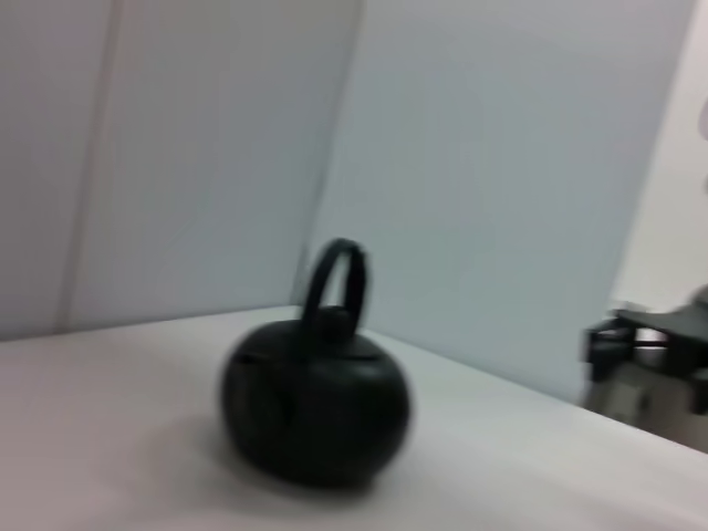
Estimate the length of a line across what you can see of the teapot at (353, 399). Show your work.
Actual size ≈ 12.1 cm
Endpoints: (269, 323), (402, 443)
Size in the image = √((402 − 269)² + (443 − 323)²) = 179 px
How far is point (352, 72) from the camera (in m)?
0.916
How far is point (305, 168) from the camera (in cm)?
89.7
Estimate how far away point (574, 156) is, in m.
0.808
